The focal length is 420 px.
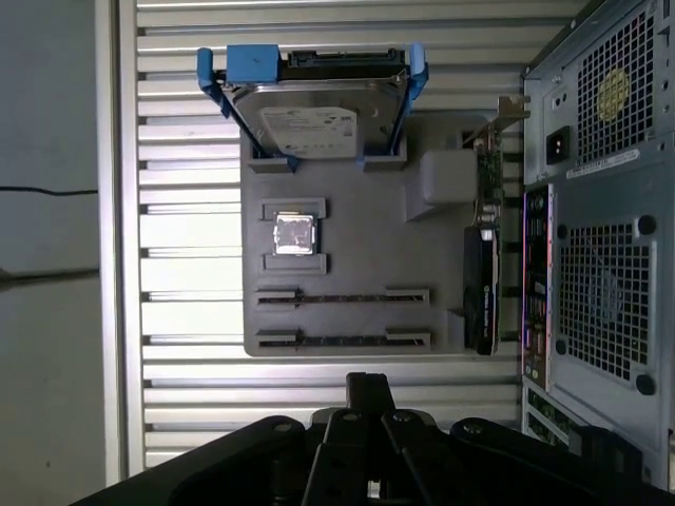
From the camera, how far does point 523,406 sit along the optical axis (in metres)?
0.353

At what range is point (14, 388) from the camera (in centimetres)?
118.1

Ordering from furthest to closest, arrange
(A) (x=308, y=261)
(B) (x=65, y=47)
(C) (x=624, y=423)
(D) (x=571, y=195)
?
(B) (x=65, y=47), (A) (x=308, y=261), (D) (x=571, y=195), (C) (x=624, y=423)

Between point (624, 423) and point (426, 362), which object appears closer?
point (624, 423)

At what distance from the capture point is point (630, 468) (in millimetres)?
212

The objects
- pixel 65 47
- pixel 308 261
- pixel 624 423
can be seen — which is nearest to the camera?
pixel 624 423

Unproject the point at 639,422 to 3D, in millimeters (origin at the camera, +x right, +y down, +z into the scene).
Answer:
(156, 85, 214)

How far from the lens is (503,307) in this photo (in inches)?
14.43

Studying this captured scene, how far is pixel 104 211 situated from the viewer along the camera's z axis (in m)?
0.369

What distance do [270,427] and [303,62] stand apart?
0.586ft

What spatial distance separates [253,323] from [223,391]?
7.1 cm

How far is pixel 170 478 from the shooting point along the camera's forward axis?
0.084 metres

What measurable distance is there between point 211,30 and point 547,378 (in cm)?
40.2

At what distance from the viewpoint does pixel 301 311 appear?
36.0cm

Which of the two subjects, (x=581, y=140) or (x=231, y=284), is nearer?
(x=581, y=140)

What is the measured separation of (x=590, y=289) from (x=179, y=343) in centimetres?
32.6

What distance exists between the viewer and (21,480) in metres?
1.192

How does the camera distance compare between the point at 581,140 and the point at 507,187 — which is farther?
the point at 507,187

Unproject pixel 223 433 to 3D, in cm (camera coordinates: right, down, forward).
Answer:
(-10.3, 15.8, 37.2)

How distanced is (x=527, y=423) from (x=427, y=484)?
0.320m

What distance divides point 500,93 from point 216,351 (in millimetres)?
339

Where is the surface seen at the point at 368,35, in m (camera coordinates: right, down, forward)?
(0.027, -0.196, 0.365)

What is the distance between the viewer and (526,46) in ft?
1.188
